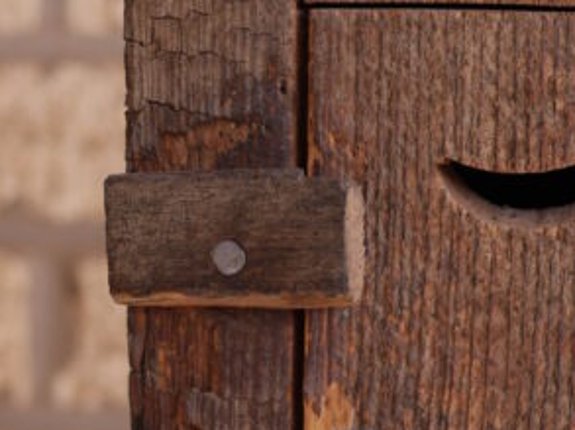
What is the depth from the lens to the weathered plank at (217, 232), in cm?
55.0
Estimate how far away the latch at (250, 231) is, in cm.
55.0
